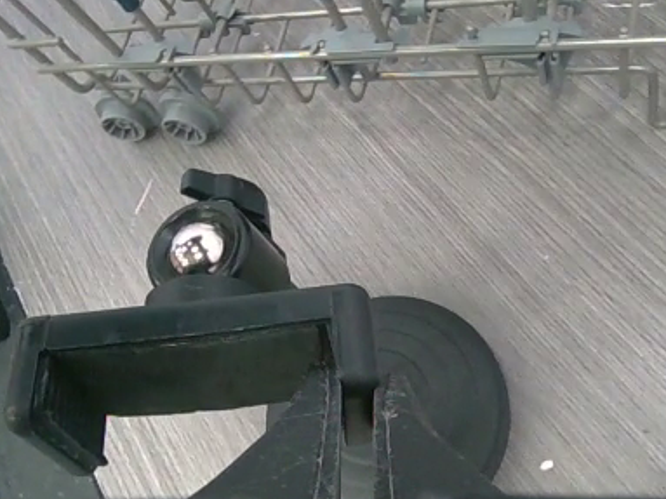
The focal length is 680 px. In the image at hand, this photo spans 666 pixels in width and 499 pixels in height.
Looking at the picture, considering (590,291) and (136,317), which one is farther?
(590,291)

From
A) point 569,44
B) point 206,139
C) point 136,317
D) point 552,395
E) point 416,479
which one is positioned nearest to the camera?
point 416,479

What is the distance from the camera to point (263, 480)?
8.4cm

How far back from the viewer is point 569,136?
1.106 feet

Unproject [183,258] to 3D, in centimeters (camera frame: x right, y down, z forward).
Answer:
(-3.4, 0.2, 15.8)

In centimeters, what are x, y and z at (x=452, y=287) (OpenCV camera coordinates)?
(5.8, 1.9, 32.7)

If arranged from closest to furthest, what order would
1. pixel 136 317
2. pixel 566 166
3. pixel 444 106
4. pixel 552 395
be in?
pixel 136 317 → pixel 552 395 → pixel 566 166 → pixel 444 106

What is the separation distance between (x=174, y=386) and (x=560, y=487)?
0.193 meters

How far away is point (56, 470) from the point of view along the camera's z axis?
0.367 metres

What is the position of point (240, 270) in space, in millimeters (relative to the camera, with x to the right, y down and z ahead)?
(-21, 5, 157)

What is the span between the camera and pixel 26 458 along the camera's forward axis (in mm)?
376

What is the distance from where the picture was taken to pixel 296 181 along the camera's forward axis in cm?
38.8

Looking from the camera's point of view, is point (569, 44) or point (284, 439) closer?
point (284, 439)

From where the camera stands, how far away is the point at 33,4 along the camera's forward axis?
21.47 inches

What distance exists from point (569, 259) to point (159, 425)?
223mm

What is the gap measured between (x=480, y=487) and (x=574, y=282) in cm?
24.3

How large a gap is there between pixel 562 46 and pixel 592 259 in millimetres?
99

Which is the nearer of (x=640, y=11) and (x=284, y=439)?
(x=284, y=439)

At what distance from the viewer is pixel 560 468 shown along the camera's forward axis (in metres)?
0.275

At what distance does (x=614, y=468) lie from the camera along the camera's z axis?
0.268 m

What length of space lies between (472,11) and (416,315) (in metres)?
0.185

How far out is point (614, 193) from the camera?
0.316 meters

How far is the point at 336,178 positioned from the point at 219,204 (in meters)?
0.215
